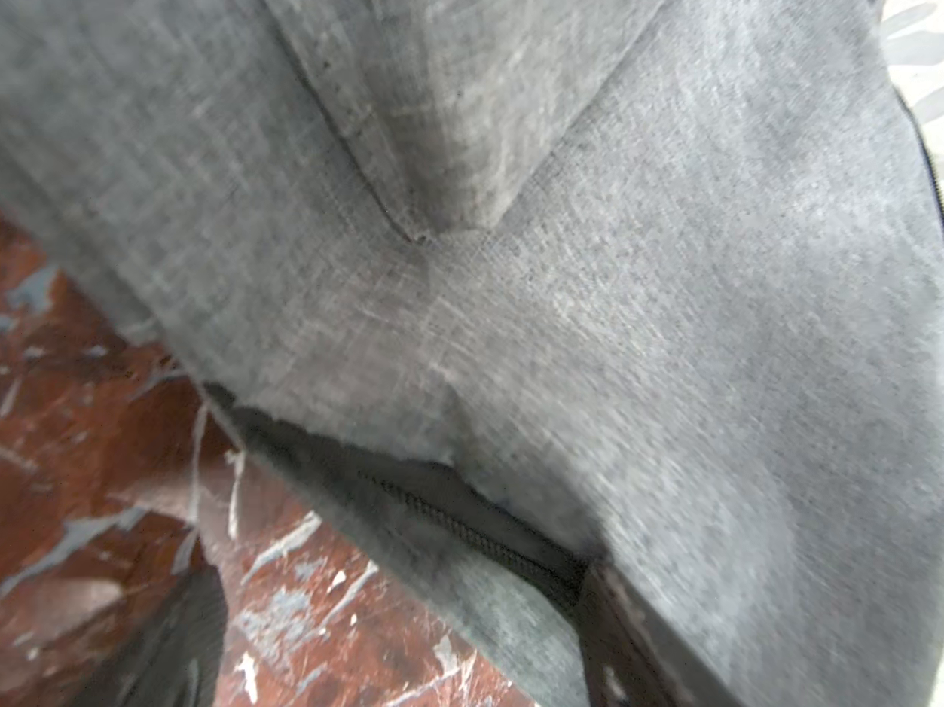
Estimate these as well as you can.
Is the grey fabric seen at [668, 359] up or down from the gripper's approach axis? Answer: up
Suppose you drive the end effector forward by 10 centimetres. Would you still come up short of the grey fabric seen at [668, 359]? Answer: no
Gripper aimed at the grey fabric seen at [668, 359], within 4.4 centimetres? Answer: no
